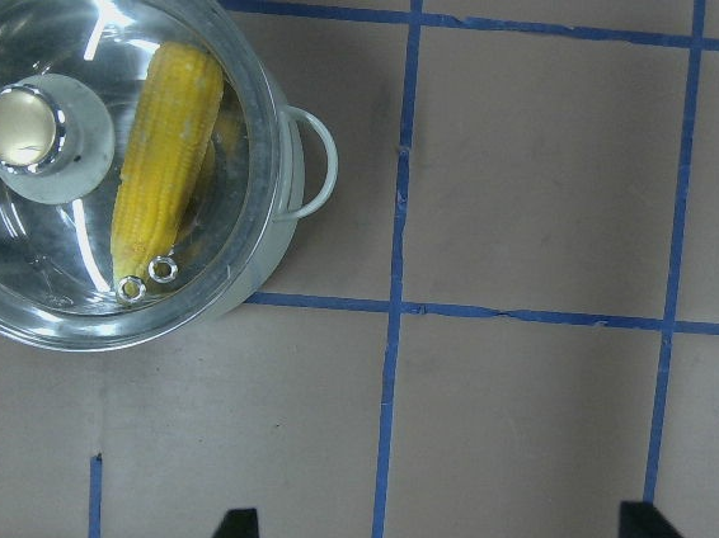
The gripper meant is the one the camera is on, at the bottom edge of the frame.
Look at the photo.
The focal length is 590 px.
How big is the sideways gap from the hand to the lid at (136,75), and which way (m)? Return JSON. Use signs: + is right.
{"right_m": -0.205}

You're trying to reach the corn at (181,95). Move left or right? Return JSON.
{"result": "left"}

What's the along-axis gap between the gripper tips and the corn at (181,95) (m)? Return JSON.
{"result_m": 0.249}

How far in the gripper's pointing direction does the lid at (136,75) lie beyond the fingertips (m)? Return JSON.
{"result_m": 0.301}

